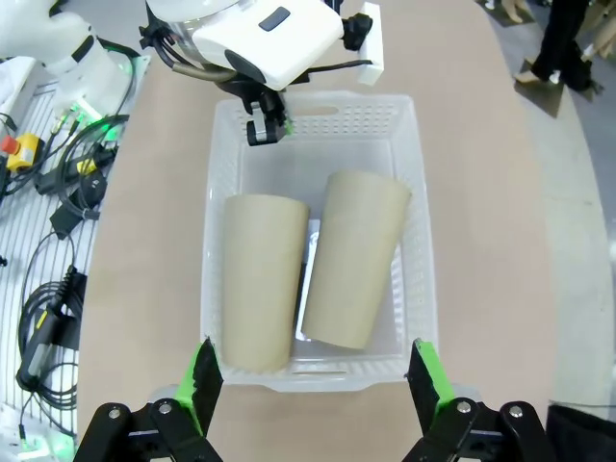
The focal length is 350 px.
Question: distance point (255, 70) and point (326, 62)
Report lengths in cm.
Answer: About 32.7cm

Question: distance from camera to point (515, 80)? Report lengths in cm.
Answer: About 144.1cm

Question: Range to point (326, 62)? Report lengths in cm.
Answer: About 46.5cm

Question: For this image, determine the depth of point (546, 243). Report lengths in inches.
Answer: About 14.7in

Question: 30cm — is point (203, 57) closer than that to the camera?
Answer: Yes

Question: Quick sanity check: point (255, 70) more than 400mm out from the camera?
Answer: No

